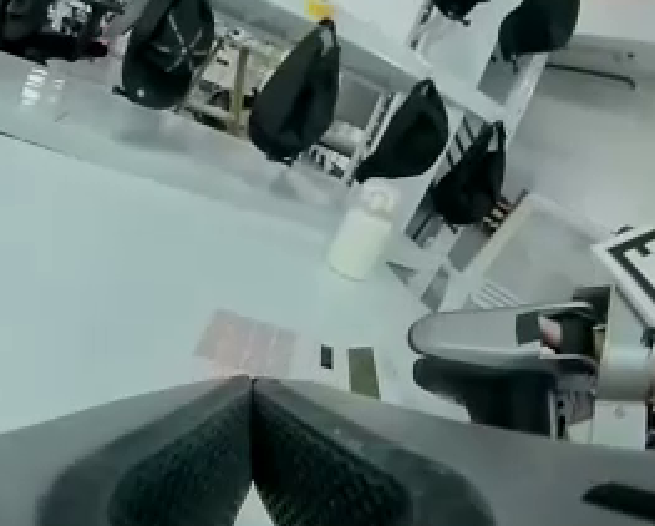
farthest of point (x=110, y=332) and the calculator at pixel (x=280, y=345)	the calculator at pixel (x=280, y=345)
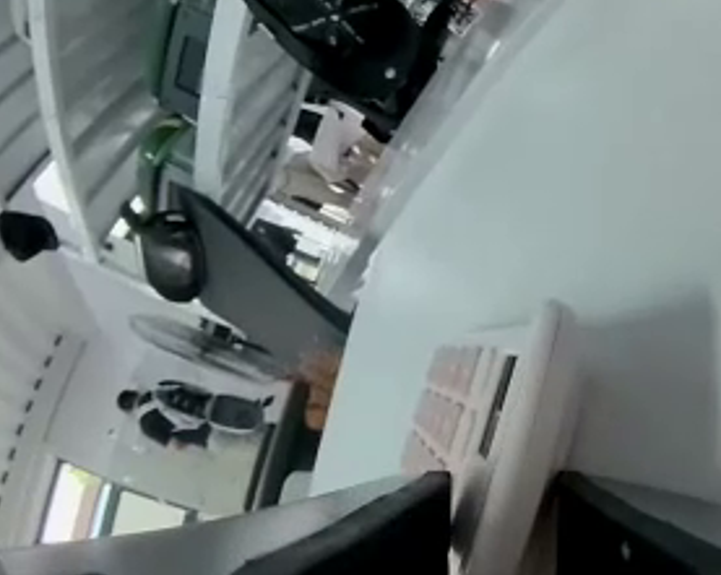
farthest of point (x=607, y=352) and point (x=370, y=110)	point (x=370, y=110)
